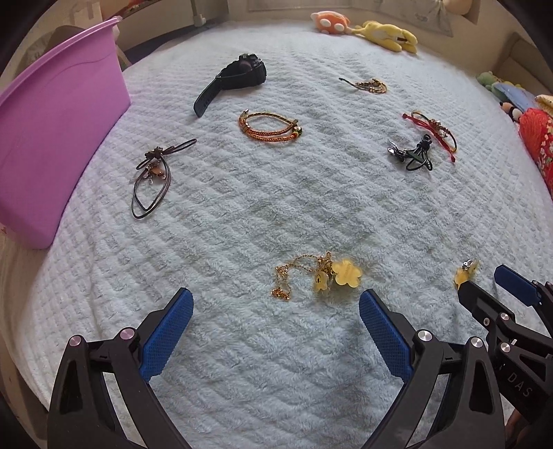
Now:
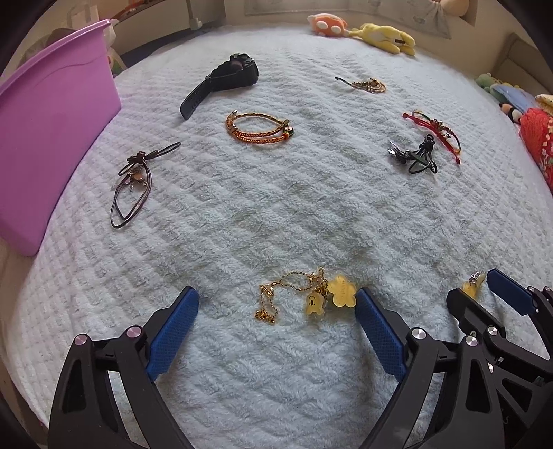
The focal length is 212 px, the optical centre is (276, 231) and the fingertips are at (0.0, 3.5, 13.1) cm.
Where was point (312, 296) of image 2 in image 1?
[318, 274]
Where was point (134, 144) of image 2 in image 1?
[149, 140]
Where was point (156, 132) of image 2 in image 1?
[171, 128]
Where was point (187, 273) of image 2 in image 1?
[208, 254]
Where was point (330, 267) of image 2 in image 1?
[337, 251]
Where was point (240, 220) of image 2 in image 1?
[257, 211]
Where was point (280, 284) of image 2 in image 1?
[293, 265]
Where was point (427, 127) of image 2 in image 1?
[425, 127]
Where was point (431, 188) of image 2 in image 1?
[426, 184]
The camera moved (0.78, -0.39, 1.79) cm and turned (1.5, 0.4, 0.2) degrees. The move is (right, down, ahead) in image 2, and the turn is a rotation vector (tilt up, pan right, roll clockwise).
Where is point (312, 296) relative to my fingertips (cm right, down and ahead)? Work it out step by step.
In image 1: (318, 274)
Lens distortion: small
Corrected for the turn = (318, 274) rotated by (-1.5, -0.4, -0.2) degrees = (317, 280)
Shift in y = 280 - 296 = -16 px
Pixels from centre = 280 - 231 = 49 px
Depth = (focal length * move down - pixels from centre * move ahead) / shift = (212 * (-0.39) - 49 * 1.79) / (-16) = (-82.68 - 87.71) / (-16) = -170.39 / (-16) = 10.6 cm
Right of the camera ~ 1.9 cm
Down from the camera ~ 3.4 cm
From the fingertips = (right, down, depth) - fingertips = (1.9, 3.4, 10.6) - (0.0, 3.5, 13.1) = (1.9, -0.1, -2.5) cm
Is that point where the fingertips would close? yes
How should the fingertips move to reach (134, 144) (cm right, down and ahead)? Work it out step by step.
In image 1: (149, 140)
Lens distortion: too large to triangulate
Estimated depth ~ 18.6 cm
Right of the camera ~ -16.2 cm
Down from the camera ~ -9.8 cm
From the fingertips = (right, down, depth) - fingertips = (-16.2, -9.8, 18.6) - (0.0, 3.5, 13.1) = (-16.2, -13.3, 5.5) cm
Is that point where the fingertips would close? no
